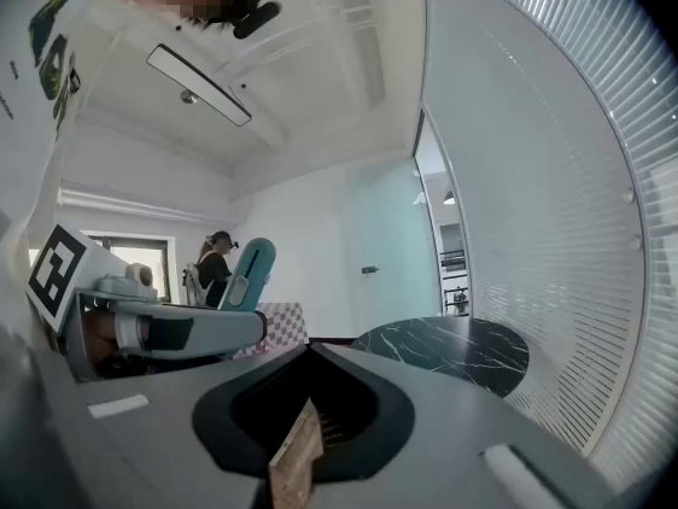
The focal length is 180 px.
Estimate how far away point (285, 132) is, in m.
2.753
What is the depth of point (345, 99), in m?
2.228
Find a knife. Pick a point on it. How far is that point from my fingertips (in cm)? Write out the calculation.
Where the fingertips would meet: at (302, 342), depth ≈ 10.7 cm
Knife: at (250, 273), depth ≈ 14.3 cm
Forward = object depth - fingertip depth = 14.3 - 10.7 = 3.6 cm
Right of the fingertips ≈ -4.4 cm
Down from the fingertips ≈ -3.9 cm
Distance = √(forward² + right² + down²) = √(3.6² + (-4.4)² + (-3.9)²) = 6.9 cm
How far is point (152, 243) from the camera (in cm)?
215.5
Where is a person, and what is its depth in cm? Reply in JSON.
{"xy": [215, 268], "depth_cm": 146.3}
